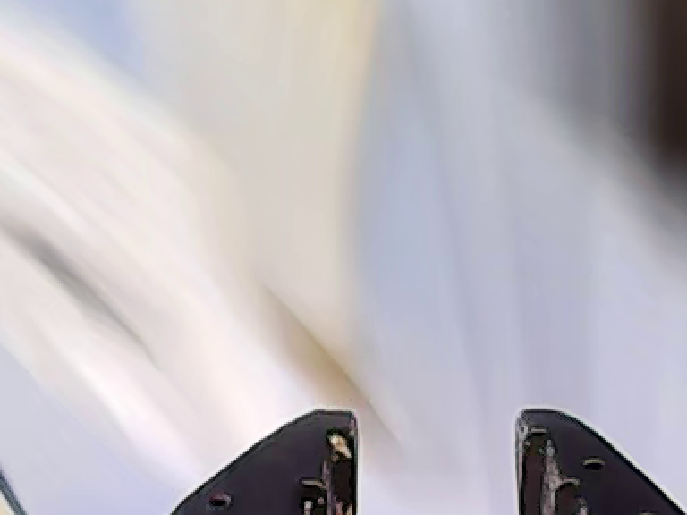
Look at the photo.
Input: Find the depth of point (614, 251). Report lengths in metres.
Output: 0.14
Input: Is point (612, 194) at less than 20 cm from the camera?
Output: yep
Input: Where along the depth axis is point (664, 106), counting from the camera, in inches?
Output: 5
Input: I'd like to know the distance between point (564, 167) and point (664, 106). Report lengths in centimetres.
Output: 2
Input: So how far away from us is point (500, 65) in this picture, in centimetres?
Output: 13
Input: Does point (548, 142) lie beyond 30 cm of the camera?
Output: nope
